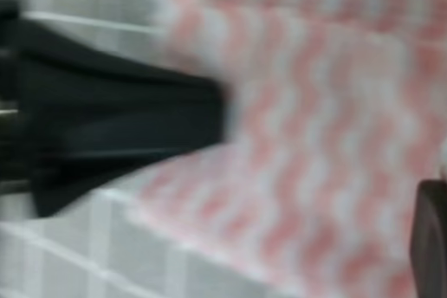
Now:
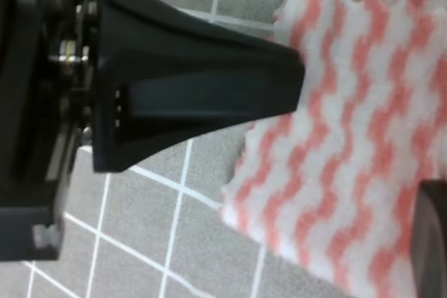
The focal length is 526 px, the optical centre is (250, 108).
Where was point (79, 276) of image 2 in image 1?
[16, 281]
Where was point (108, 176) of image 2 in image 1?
hidden
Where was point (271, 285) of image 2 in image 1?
[183, 272]
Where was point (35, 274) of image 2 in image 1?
out of view
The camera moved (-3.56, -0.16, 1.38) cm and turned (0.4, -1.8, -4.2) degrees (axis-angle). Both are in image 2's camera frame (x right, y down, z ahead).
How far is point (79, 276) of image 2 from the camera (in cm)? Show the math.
In image 1: (16, 281)
Lens distortion: small
Corrected for the turn = (16, 281) rotated by (-0.4, 1.8, 4.2) degrees = (23, 266)
Disparity in x = 23 - 79 = -56 px
Pixels from centre = 23 - 250 = -227 px
Depth = (focal length * move right - pixels from centre * move ahead) / disparity = (526 * (-3.56) - (-227) * 1.38) / (-56) = (-1872.56 - (-313.26)) / (-56) = -1559.3 / (-56) = 27.8 cm
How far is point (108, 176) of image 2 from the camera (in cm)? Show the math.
In image 1: hidden, so can't triangulate
Depth ≈ 27.4 cm
